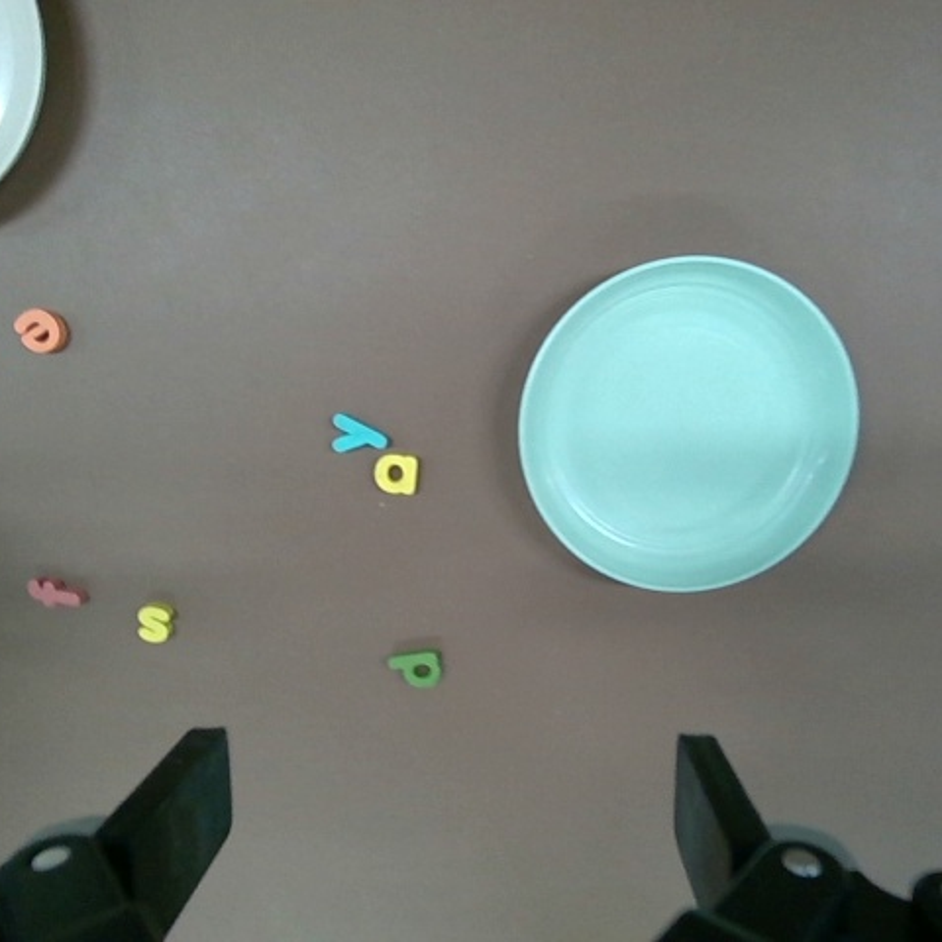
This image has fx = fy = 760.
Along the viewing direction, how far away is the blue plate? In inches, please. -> 18.3
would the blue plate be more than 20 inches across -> Nope
